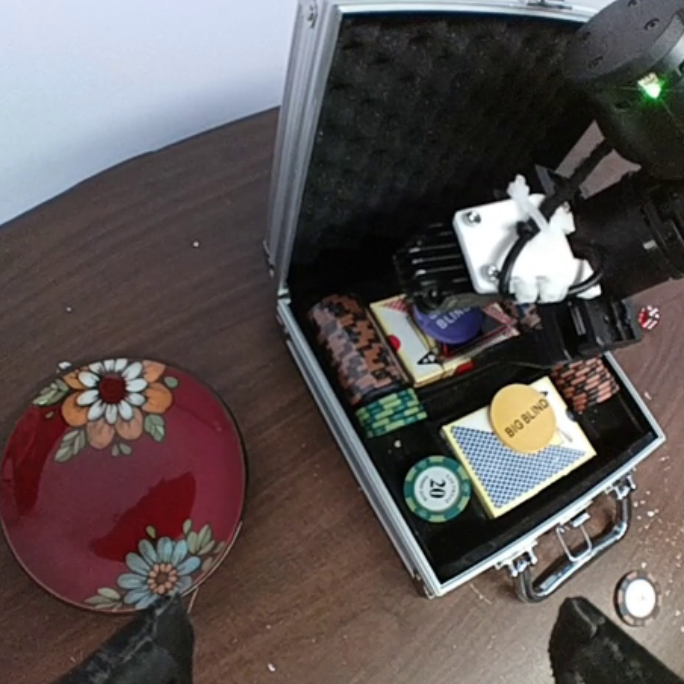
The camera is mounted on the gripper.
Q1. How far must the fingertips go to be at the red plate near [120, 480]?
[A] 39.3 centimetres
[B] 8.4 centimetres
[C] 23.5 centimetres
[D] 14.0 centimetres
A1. C

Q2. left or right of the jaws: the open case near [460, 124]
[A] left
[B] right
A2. B

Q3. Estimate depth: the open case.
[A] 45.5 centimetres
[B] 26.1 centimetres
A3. B

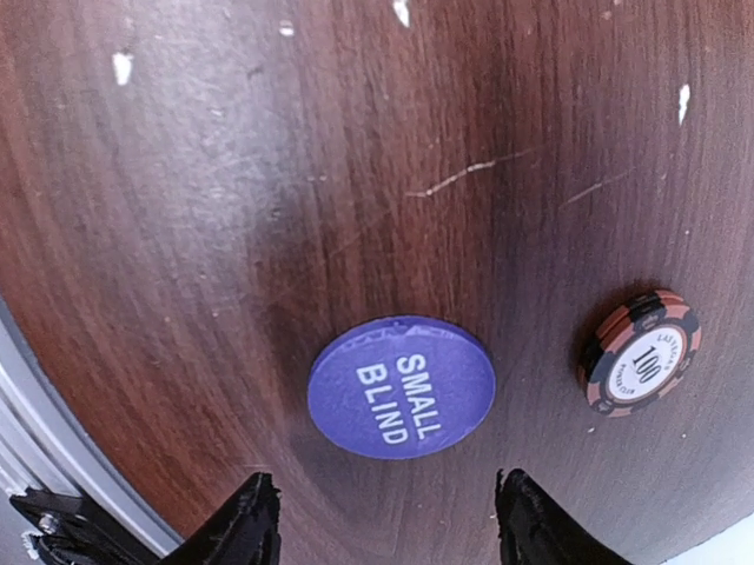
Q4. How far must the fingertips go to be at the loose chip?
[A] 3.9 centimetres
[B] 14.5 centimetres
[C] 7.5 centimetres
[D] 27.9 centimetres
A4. C

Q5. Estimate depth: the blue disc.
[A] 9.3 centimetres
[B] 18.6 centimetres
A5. A

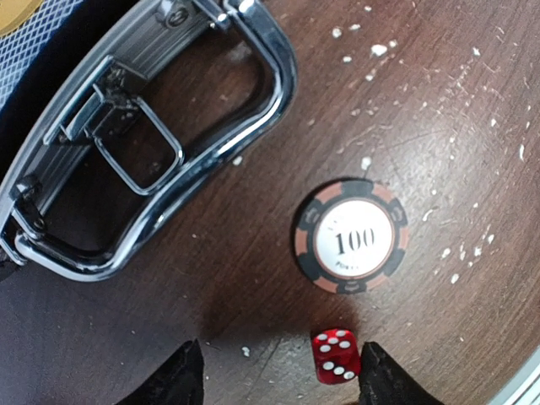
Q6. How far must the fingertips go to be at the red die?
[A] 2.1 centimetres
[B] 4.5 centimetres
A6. A

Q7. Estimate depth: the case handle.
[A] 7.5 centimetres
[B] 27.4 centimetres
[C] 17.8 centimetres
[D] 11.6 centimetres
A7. A

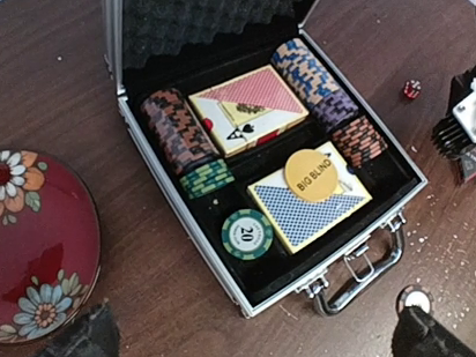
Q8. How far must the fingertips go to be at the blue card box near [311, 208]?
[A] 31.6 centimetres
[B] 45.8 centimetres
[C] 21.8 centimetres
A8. C

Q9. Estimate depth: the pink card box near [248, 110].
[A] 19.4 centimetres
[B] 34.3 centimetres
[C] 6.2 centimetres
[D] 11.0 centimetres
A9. B

